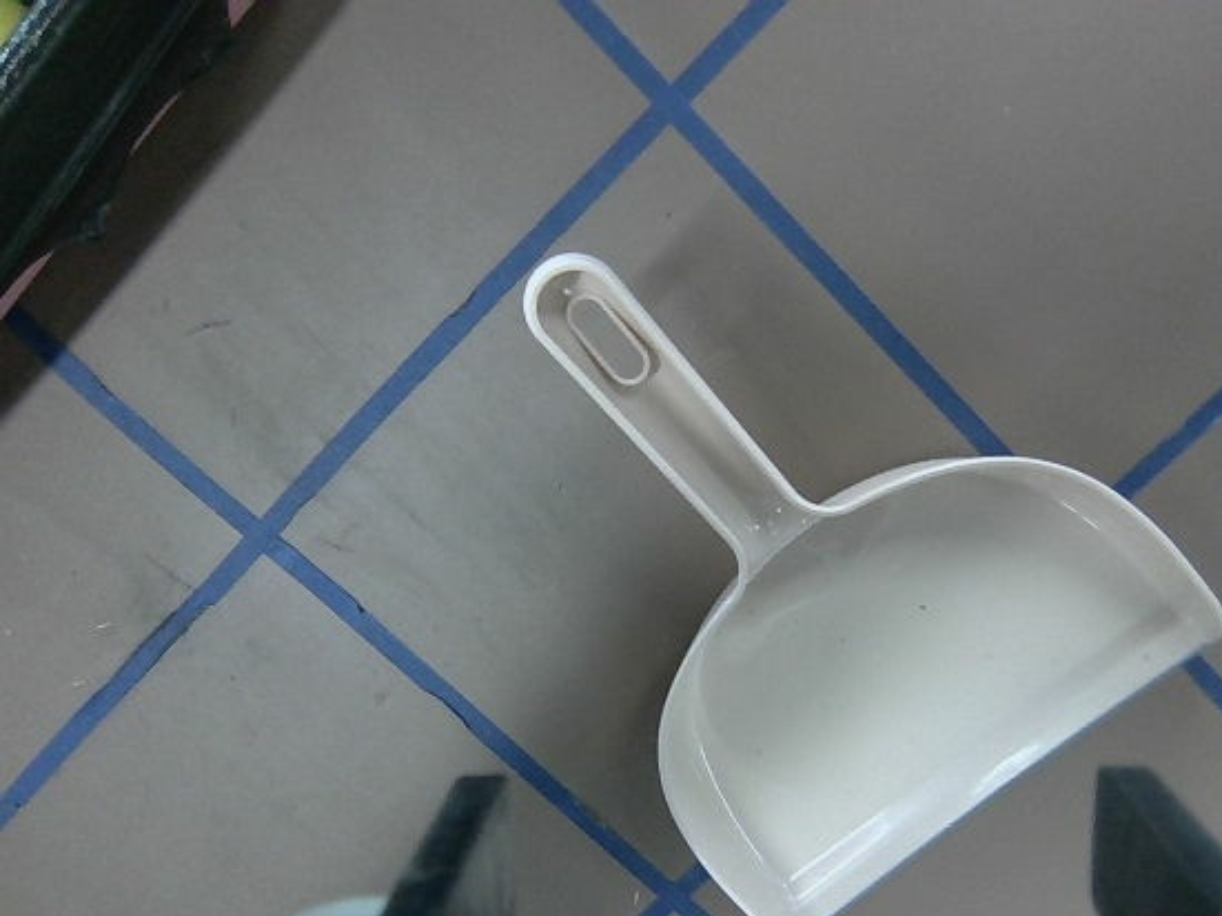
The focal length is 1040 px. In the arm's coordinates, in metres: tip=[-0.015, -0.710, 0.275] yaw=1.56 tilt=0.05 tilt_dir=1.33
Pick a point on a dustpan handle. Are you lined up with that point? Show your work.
Dustpan handle: pixel (588, 320)
Where the gripper would land: (742, 489)
Offset right in the image ~ -0.059 m
Offset up in the image ~ 0.066 m
Image right, in the arm's axes = (cos(yaw), sin(yaw)) = (cos(1.56), sin(1.56)) = (0.011, 1.000)
Image up, in the arm's axes = (-sin(yaw), cos(yaw)) = (-1.000, 0.011)
Move = offset right * image right + offset up * image up = -0.059 * (0.011, 1.000) + 0.066 * (-1.000, 0.011) = (-0.067, -0.058) m
Goal = tip + move = (-0.015, -0.710) + (-0.067, -0.058) = (-0.082, -0.768) m
Distance to move = sqrt((-0.067)**2 + (-0.058)**2) = 0.089 m
Lined up (within 0.02 m)? 0.089 >= 0.02, so no
